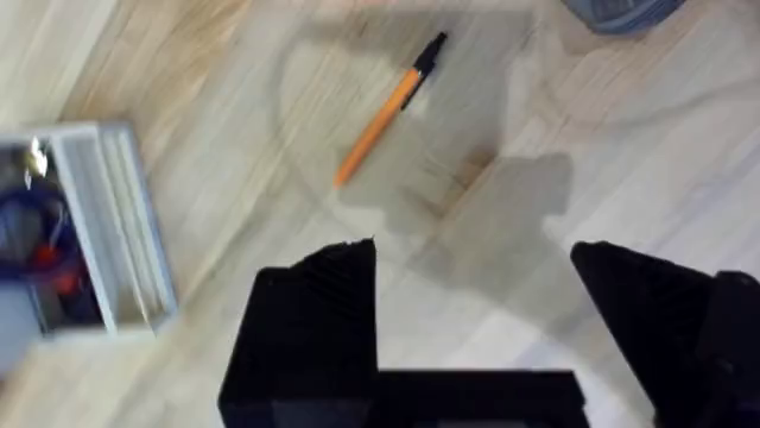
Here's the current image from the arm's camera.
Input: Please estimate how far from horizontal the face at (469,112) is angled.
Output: Approximately 0°.
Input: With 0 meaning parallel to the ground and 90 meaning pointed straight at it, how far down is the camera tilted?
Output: Approximately 74°.
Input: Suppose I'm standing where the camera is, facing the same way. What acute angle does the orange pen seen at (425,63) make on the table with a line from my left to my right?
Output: Approximately 52°.
